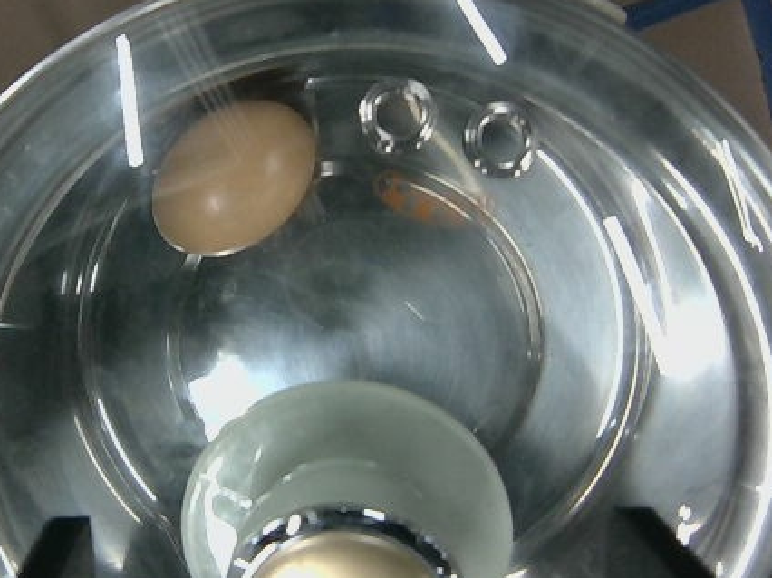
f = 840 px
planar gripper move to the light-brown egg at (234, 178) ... Left by 3 cm, then up by 6 cm.
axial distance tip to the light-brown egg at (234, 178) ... 11 cm.
